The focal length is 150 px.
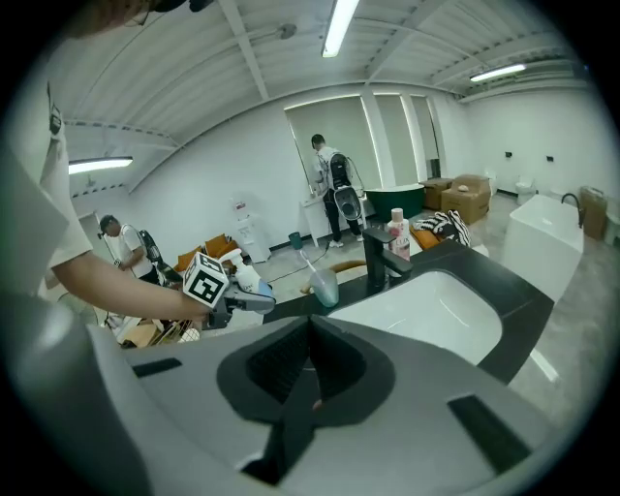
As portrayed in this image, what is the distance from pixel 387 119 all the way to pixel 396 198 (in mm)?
1755

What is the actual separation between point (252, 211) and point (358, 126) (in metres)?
2.614

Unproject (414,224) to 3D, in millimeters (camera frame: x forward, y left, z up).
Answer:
(1322, -1075, 227)

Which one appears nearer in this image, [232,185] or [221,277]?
[221,277]

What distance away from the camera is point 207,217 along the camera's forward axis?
8.292ft

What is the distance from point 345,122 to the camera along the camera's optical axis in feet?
7.269

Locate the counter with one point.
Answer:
(505, 291)

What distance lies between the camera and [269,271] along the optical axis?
7.382 feet

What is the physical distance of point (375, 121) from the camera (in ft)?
7.051

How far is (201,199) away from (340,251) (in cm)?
275.0

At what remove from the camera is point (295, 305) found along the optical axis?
18.38 inches

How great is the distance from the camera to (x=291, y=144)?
7.395 feet

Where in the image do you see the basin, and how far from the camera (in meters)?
(436, 308), 0.348 meters

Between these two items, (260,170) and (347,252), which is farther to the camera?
(260,170)

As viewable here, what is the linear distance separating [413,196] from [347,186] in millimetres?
1365

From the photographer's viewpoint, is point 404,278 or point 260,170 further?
point 260,170

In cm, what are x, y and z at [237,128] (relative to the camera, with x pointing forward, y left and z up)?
(200.8, 126.6, 206.9)

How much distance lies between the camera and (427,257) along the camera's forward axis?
45.2cm

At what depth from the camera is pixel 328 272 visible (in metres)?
0.407

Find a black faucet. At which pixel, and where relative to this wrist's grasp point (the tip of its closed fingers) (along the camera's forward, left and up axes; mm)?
[378,256], offset (267, -191, 26)
